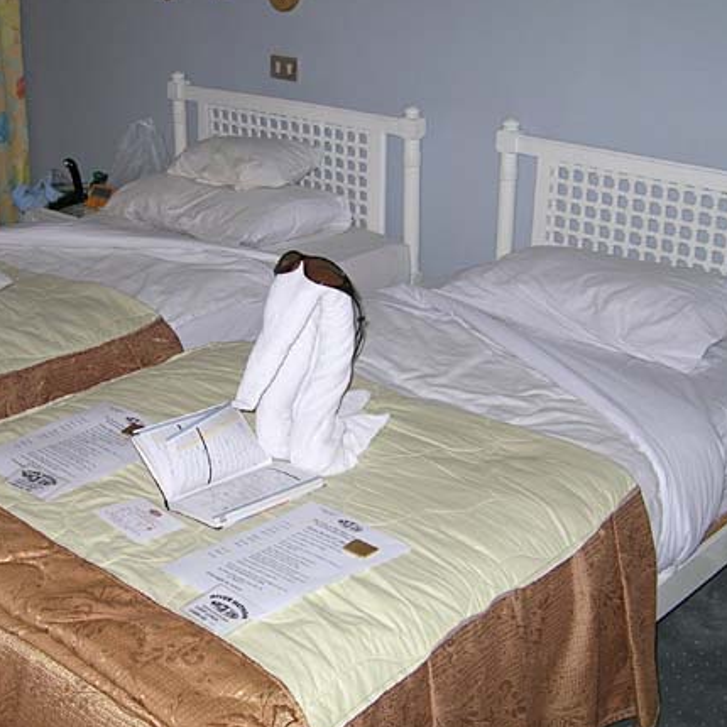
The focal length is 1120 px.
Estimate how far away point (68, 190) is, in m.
4.00
